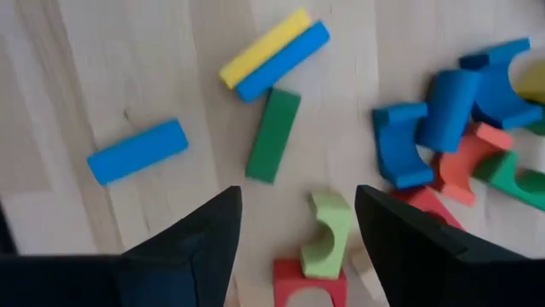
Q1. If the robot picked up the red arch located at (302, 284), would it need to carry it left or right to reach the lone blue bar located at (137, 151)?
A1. left

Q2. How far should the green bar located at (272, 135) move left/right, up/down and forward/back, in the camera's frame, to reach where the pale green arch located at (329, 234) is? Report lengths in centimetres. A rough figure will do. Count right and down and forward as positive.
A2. +5, +8, +2

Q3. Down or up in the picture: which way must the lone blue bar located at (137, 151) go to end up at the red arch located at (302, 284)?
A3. down

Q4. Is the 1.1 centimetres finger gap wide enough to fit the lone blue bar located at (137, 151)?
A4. nope

